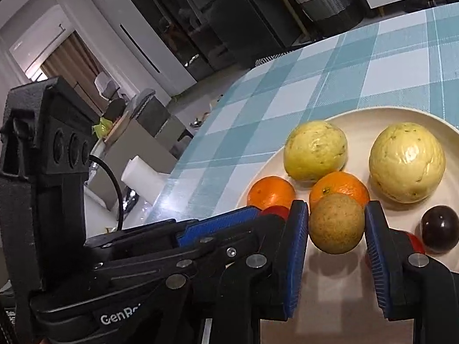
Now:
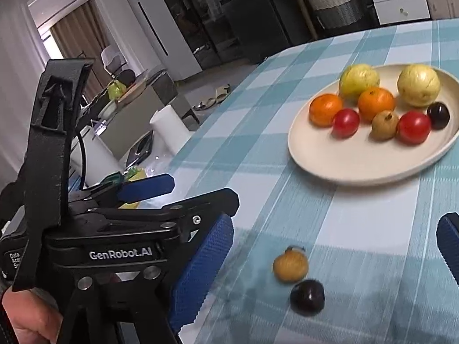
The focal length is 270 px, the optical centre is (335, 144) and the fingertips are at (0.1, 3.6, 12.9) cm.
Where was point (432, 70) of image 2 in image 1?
[428, 138]
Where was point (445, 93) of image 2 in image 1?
[454, 166]
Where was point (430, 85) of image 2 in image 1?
[426, 175]
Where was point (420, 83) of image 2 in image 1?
[406, 175]
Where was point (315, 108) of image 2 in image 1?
[254, 203]
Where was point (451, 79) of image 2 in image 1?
[457, 140]
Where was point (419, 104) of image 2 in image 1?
[408, 201]
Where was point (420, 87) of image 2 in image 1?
[407, 183]
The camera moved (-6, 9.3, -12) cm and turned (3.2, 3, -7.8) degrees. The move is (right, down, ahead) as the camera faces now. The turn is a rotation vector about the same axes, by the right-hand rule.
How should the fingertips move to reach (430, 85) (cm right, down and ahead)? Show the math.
Match in image 1: (426, 175)
Lens distortion: small
With the camera's turn undone = (426, 175) rotated by (-3.2, -3, 7.8) degrees = (405, 201)
Parallax in y = 201 - 85 = 116 px
Pixels from centre = 201 - 144 = 57 px
Depth = (focal length × move down - pixels from centre × move ahead) / parallax = (270 × 9.3 - 57 × (-12)) / 116 = (2511 - (-684)) / 116 = 3195 / 116 = 27.5 cm
Right of the camera ≈ 10.3 cm
Down from the camera ≈ -6.3 cm
Offset = (right, down, depth) - fingertips = (10.3, -6.3, 27.5) - (0.1, 3.6, 12.9) = (10.2, -9.9, 14.6) cm
Between the fingers? no
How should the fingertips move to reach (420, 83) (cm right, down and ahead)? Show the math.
Match in image 1: (406, 175)
Lens distortion: small
With the camera's turn undone = (406, 175) rotated by (-3.2, -3, 7.8) degrees = (386, 198)
Parallax in y = 198 - 83 = 115 px
Pixels from centre = 198 - 144 = 54 px
Depth = (focal length × move down - pixels from centre × move ahead) / parallax = (270 × 9.3 - 54 × (-12)) / 115 = (2511 - (-648)) / 115 = 3159 / 115 = 27.5 cm
Right of the camera ≈ 9.1 cm
Down from the camera ≈ -6.6 cm
Offset = (right, down, depth) - fingertips = (9.1, -6.6, 27.5) - (0.1, 3.6, 12.9) = (9.0, -10.2, 14.6) cm
Between the fingers? no
